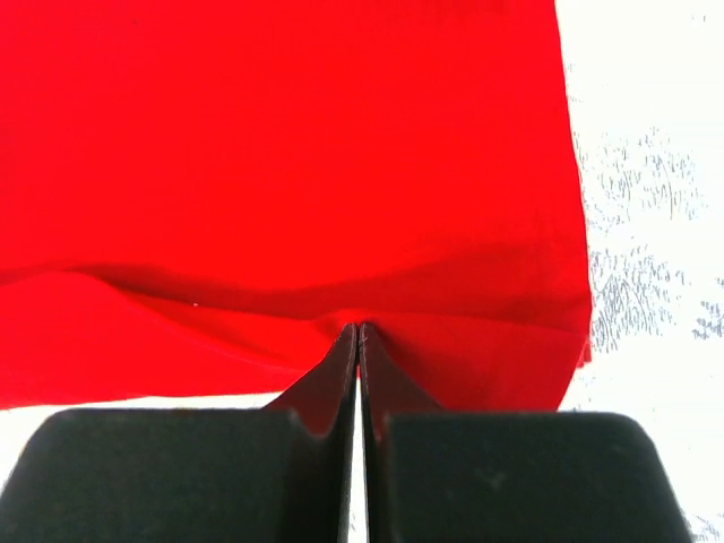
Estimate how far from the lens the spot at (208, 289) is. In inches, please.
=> ~9.5 in
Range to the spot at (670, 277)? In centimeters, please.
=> ~19.7 cm
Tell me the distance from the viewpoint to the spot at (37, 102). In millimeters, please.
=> ~244 mm
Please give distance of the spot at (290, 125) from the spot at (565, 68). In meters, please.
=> ~0.123 m
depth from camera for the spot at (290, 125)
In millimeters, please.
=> ~213 mm
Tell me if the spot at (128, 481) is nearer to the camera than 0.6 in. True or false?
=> false
